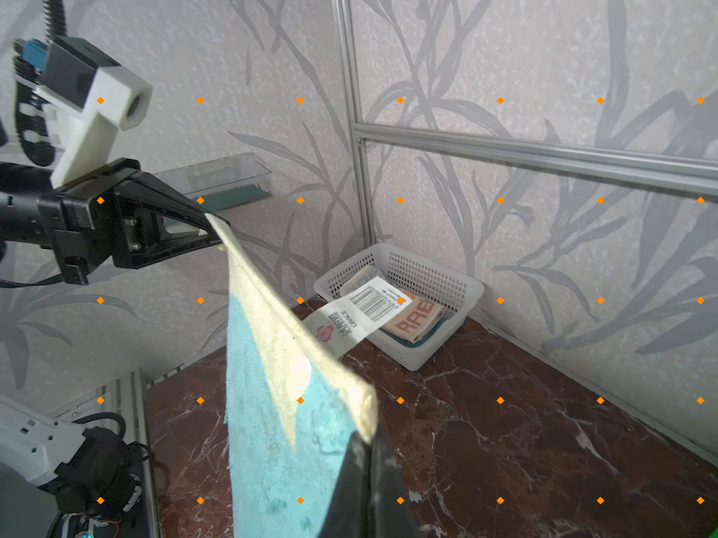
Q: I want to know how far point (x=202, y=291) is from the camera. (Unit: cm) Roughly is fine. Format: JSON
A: {"result_cm": 81}
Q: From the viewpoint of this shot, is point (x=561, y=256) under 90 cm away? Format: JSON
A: {"result": true}
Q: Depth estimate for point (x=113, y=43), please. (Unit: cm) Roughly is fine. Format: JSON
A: {"result_cm": 56}
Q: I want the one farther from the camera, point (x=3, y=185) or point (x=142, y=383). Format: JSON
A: {"result": "point (x=142, y=383)"}
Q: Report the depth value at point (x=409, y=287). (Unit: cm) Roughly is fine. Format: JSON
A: {"result_cm": 85}
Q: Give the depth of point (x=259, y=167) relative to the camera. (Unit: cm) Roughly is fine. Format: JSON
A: {"result_cm": 75}
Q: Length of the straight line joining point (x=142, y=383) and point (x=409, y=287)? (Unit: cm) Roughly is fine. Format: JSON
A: {"result_cm": 70}
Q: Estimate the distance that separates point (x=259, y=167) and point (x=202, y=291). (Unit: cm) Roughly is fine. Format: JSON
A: {"result_cm": 34}
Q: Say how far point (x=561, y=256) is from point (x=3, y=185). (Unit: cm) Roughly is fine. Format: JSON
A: {"result_cm": 71}
